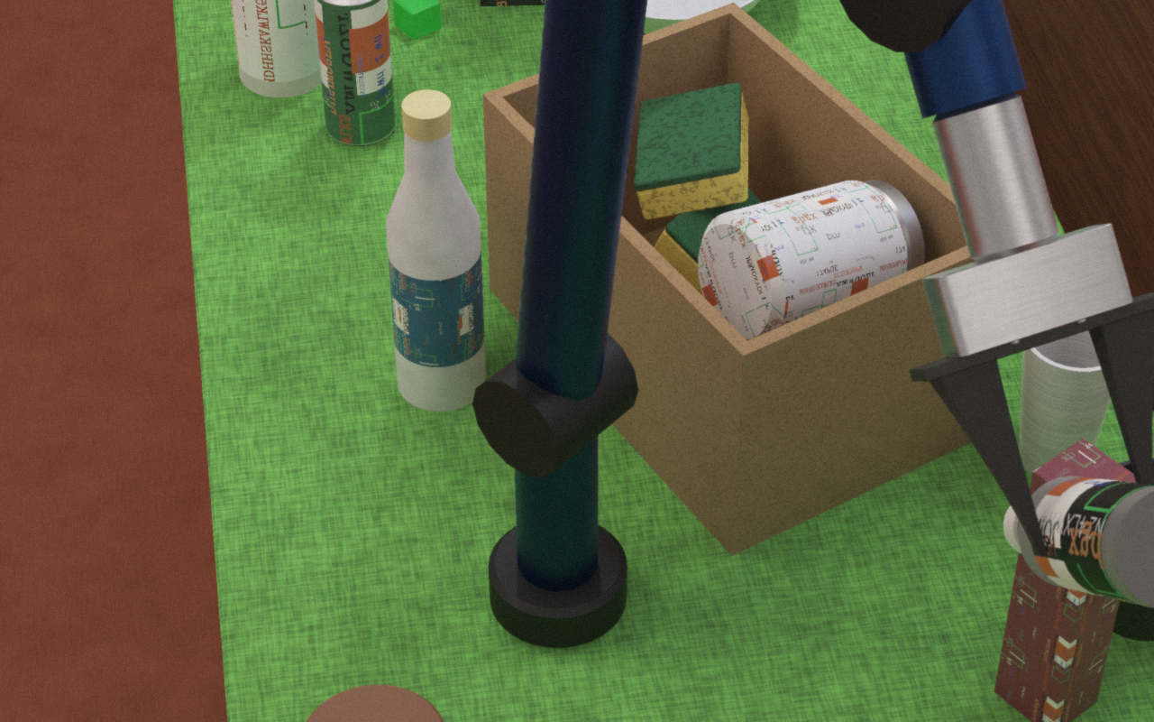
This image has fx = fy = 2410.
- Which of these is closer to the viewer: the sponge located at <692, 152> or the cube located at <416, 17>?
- The sponge.
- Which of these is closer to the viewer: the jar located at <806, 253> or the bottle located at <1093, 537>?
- The bottle.
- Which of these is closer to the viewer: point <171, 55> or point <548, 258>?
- Point <548, 258>.
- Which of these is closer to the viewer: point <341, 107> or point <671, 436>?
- Point <671, 436>.
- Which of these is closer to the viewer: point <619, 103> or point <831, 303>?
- Point <619, 103>.
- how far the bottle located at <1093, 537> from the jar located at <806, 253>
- About 1.4 feet.
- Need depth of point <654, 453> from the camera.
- About 5.1 feet.
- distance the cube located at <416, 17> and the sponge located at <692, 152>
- About 1.4 feet.
